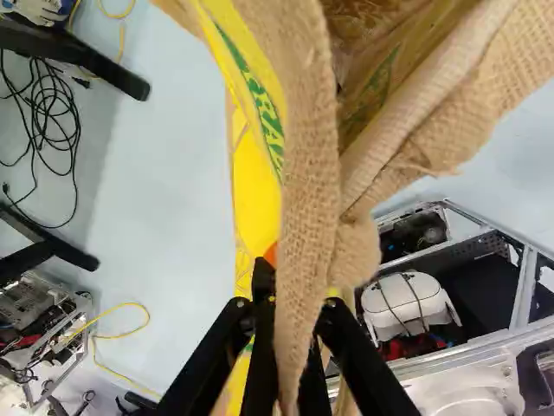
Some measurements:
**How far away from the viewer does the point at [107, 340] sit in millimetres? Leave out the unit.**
1287

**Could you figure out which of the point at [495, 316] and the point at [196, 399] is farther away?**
point at [495, 316]

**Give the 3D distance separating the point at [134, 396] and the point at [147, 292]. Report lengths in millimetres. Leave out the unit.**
1118

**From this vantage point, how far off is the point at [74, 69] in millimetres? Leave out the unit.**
709

